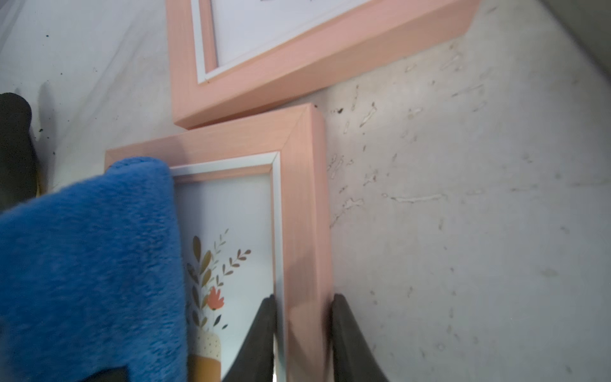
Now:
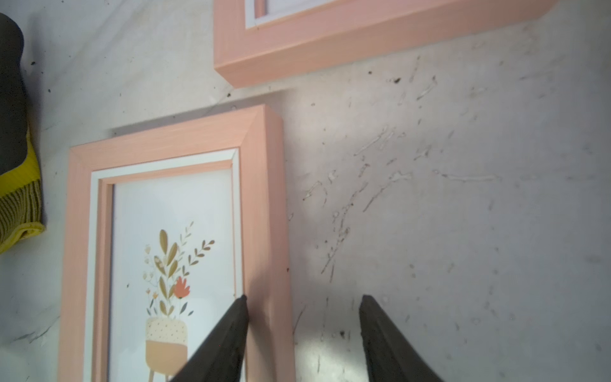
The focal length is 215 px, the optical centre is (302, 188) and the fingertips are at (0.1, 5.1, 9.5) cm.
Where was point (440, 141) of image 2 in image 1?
[385, 165]
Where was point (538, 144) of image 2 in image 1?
[478, 158]
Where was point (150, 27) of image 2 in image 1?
[130, 87]
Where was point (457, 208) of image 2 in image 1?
[409, 231]
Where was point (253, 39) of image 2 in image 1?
[204, 93]
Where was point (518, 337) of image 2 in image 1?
[484, 361]
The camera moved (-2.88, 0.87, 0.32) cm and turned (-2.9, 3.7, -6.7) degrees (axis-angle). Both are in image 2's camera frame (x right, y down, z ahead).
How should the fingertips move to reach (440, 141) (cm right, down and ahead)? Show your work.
In image 1: (385, 165)
Lens distortion: small
With the camera's turn undone = (385, 165) rotated by (2.9, -3.7, 6.7) degrees = (373, 164)
Shift in x = 373 - 440 = -67 px
Pixels from centre = 373 - 302 = 71 px
Depth = (focal length * move right - pixels from centre * move ahead) / shift = (215 * (-2.88) - 71 * 0.32) / (-67) = (-619.2 - 22.72) / (-67) = -641.92 / (-67) = 9.6 cm
Right of the camera ~ 6.2 cm
Down from the camera ~ -1.9 cm
From the fingertips = (right, down, depth) - fingertips = (6.2, -1.9, 9.6) - (0.1, 5.1, 9.5) = (6.1, -7.0, 0.1) cm
Would the fingertips close on that exact spot? no
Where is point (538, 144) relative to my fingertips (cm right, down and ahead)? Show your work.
In image 1: (478, 158)
Lens distortion: small
With the camera's turn undone = (478, 158) rotated by (2.9, -3.7, 6.7) degrees = (460, 168)
Shift in x = 460 - 538 = -78 px
Pixels from centre = 460 - 302 = 158 px
Depth = (focal length * move right - pixels from centre * move ahead) / shift = (215 * (-2.88) - 158 * 0.32) / (-78) = (-619.2 - 50.56) / (-78) = -669.76 / (-78) = 8.6 cm
Right of the camera ~ 9.5 cm
Down from the camera ~ -1.6 cm
From the fingertips = (right, down, depth) - fingertips = (9.5, -1.6, 8.6) - (0.1, 5.1, 9.5) = (9.4, -6.7, -0.9) cm
Would the fingertips close on that exact spot? no
